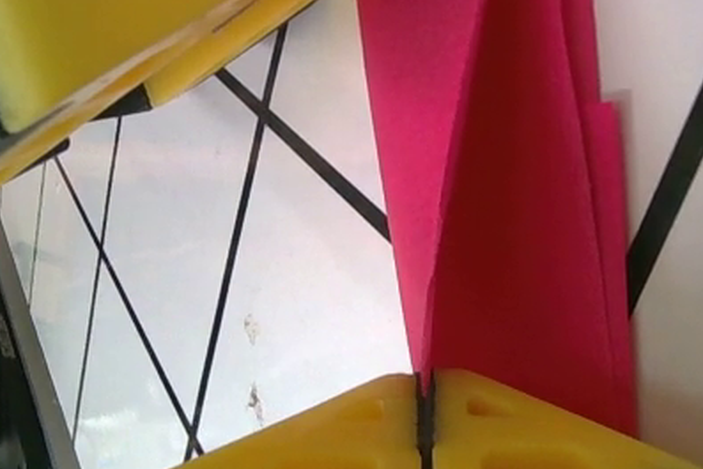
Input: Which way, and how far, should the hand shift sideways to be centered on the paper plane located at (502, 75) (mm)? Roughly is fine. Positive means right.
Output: 11
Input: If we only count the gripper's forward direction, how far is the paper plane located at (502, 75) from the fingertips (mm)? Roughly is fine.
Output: 26
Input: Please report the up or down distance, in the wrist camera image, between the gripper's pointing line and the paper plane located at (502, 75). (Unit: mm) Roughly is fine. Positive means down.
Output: -38
